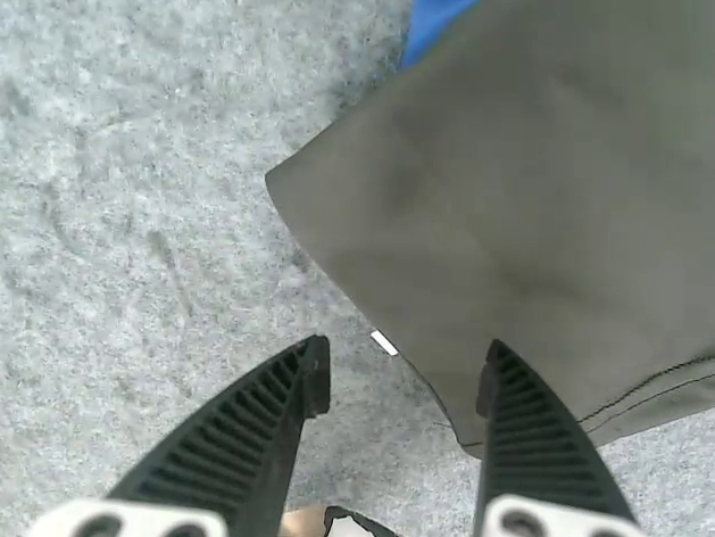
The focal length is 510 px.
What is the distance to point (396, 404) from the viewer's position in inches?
9.89

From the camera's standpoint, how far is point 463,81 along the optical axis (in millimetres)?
150

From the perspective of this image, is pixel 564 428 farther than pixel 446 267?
No

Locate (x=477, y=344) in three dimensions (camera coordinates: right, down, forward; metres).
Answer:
(0.043, 0.027, 0.186)

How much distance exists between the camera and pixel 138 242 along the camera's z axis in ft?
0.723

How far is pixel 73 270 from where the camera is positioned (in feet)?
0.743

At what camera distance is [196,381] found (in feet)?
0.817

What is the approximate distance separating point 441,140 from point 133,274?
149 millimetres

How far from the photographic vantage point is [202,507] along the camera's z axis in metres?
0.080

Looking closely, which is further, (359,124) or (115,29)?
(115,29)

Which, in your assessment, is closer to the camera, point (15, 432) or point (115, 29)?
point (115, 29)

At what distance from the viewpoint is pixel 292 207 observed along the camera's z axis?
15.7cm

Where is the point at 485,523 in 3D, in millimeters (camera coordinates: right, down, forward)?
(18, 36, 74)

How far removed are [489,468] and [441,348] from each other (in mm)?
98

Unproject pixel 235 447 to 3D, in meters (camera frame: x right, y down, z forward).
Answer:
(-0.022, 0.033, 0.094)

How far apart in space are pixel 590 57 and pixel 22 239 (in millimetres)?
229

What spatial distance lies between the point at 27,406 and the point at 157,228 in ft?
0.410

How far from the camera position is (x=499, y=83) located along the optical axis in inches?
5.95

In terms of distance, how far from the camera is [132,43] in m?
0.189

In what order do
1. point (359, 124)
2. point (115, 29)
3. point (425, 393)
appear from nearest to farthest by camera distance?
1. point (359, 124)
2. point (115, 29)
3. point (425, 393)

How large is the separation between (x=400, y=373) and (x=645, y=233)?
4.73 inches

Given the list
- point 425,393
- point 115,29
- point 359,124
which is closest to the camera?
point 359,124

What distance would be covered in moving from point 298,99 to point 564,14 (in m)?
0.095
